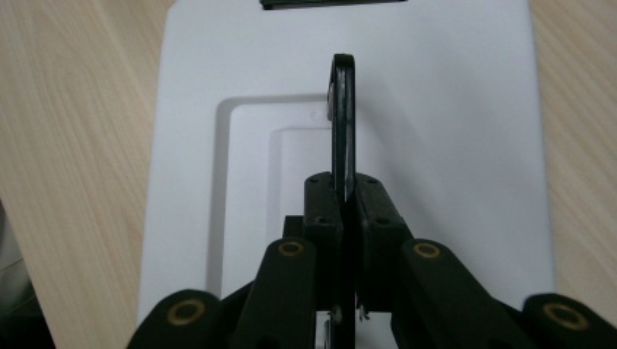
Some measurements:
Q1. 330 mm: is the point at x=207, y=44 farther than that from the camera? (yes/no)
A1. No.

Q2. Camera-to-point at x=323, y=101 range in mm? A rough figure will do.
A2. In this image, the depth of the point at x=323, y=101 is roughly 133 mm.

Q3. How far are the point at x=207, y=44 and the point at x=323, y=101 from each other in mm? A rough figure will do.
A3. Straight-line distance, the point at x=207, y=44 to the point at x=323, y=101: 62 mm.

Q4. Determine whether the point at x=274, y=153 or the point at x=66, y=102 is closer to the camera.
A4. Out of the point at x=274, y=153 and the point at x=66, y=102, closest to the camera is the point at x=274, y=153.

